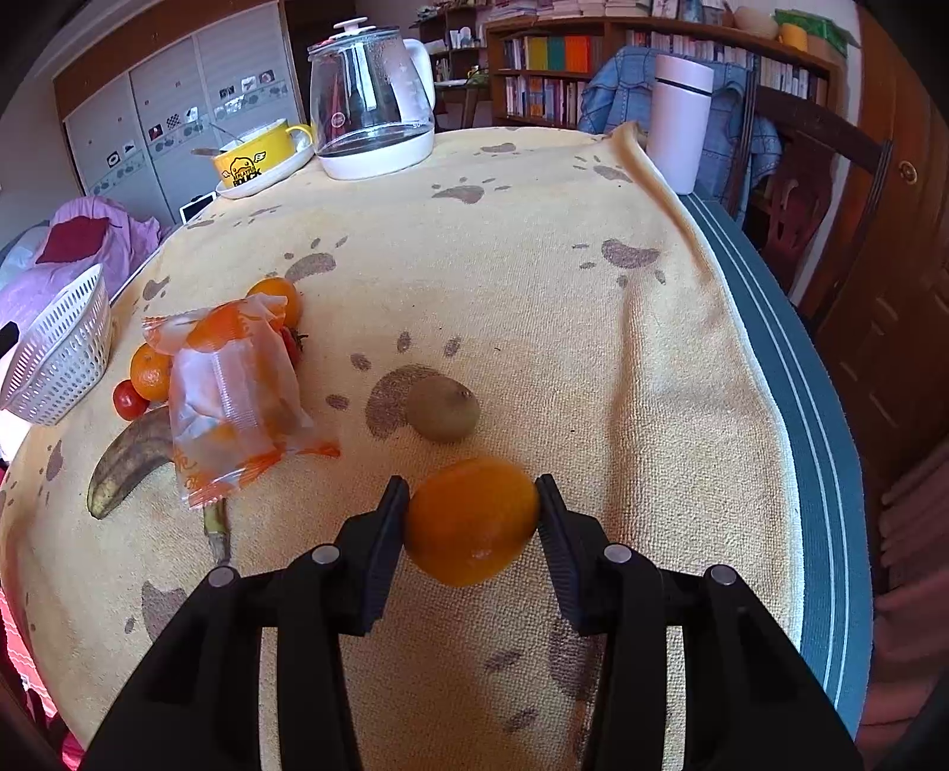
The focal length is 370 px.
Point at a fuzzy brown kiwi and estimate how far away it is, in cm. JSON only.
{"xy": [443, 410], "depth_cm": 13.7}
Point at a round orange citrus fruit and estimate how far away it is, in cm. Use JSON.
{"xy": [472, 521], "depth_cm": 9.8}
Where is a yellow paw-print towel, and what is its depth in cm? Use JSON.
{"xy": [534, 285], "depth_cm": 20.9}
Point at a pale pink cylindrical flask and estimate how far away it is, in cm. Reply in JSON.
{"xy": [680, 128], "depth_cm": 25.5}
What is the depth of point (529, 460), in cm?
14.2
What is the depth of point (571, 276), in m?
0.213
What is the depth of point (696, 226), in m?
0.236
